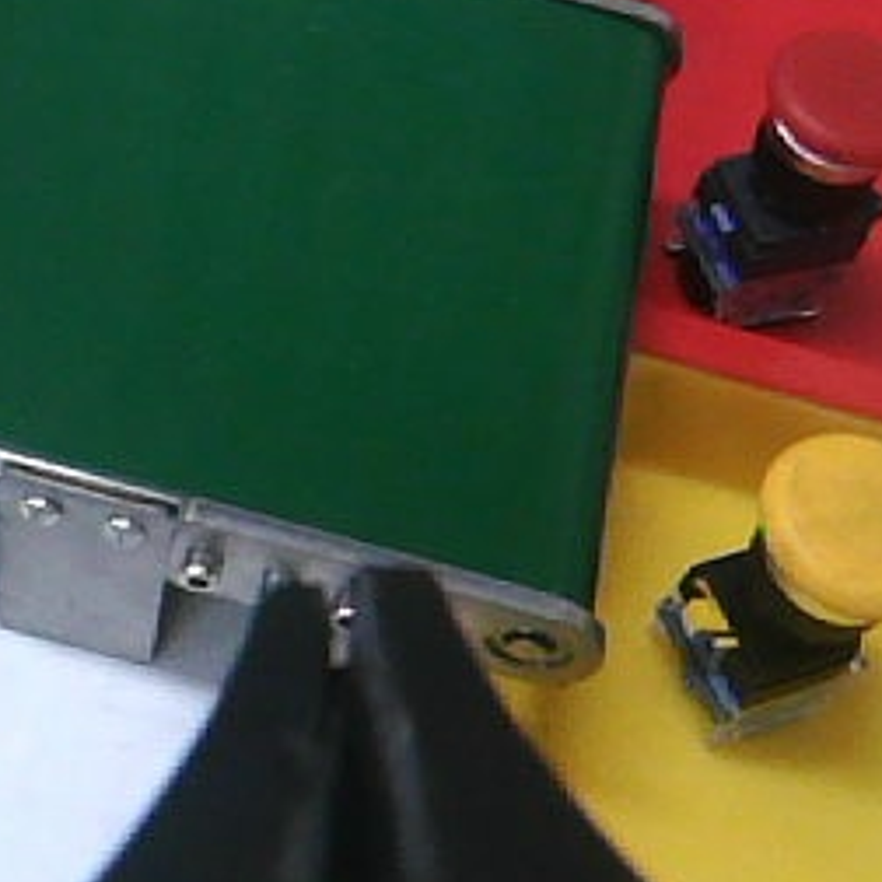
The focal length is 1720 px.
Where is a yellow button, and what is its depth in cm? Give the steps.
Location: (859, 530)
Opposite edges: (859, 435), (859, 624)
Size in the image = 624 - 435 = 189 px
Real size ≈ 3.6 cm
Distance = focal length * real size / size in the image = 1720 * 3.6 / 189 = 32.8 cm
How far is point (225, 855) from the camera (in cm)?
7.9
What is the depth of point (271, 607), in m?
0.108
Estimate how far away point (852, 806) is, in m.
0.366
